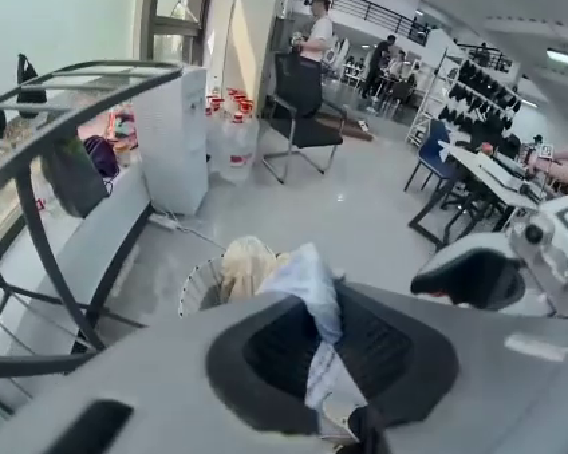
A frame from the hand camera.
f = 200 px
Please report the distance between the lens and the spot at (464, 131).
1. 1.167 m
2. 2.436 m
2
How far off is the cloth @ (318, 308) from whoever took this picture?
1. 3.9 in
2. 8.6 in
1
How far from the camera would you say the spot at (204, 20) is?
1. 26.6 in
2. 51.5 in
2
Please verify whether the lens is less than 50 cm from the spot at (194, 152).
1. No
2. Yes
1
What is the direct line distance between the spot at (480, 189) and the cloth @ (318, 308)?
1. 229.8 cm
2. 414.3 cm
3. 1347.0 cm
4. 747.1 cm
1
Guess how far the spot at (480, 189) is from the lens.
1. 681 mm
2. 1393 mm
2
